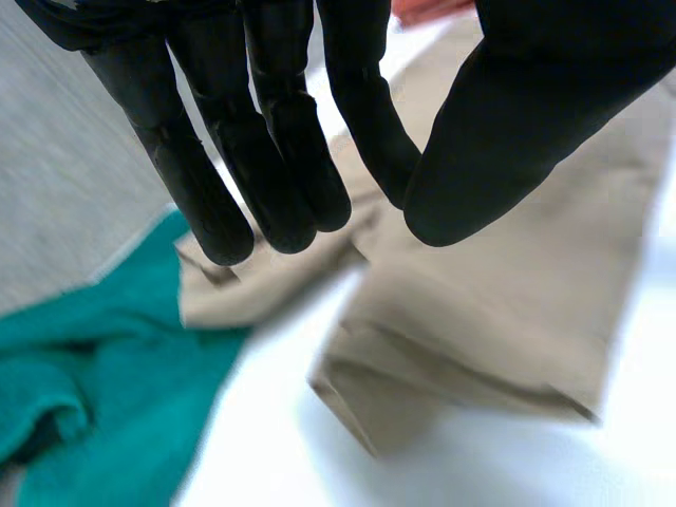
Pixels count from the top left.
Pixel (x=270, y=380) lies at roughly 0.284 meters from the camera.
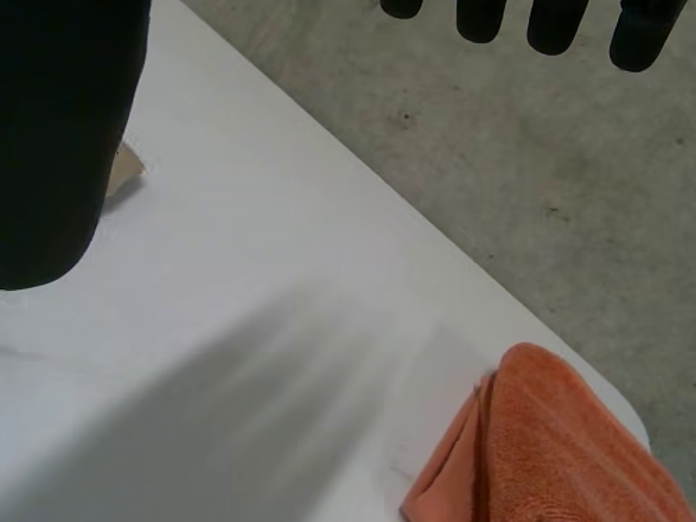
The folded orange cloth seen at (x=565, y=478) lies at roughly 0.265 meters from the camera.
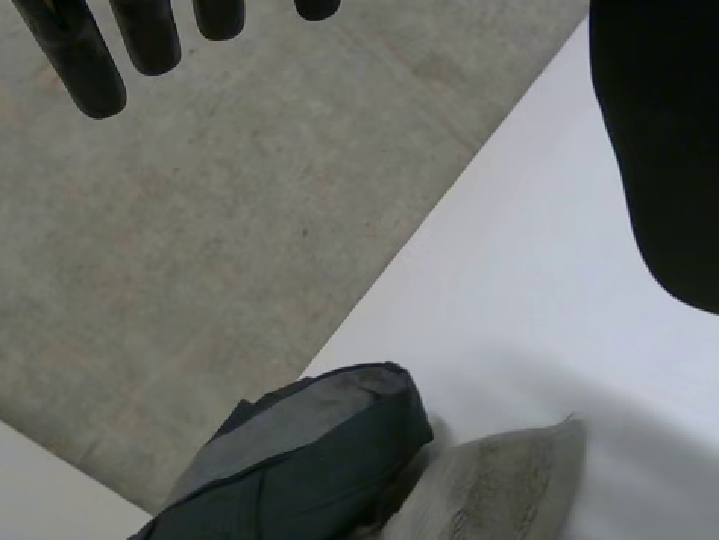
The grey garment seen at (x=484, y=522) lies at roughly 0.290 meters from the camera.
